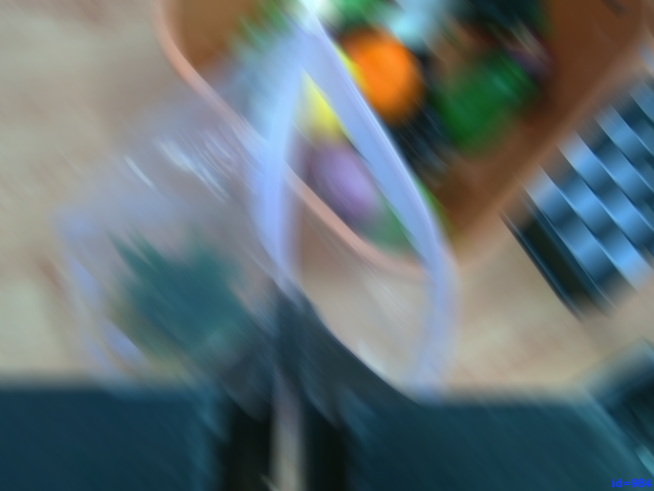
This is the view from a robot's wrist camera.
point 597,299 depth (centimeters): 47
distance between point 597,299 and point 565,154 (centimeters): 21
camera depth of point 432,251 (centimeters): 18
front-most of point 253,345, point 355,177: point 253,345
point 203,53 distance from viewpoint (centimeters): 36
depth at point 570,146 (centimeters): 33
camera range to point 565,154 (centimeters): 33
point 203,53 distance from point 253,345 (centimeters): 33
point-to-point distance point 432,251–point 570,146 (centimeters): 21
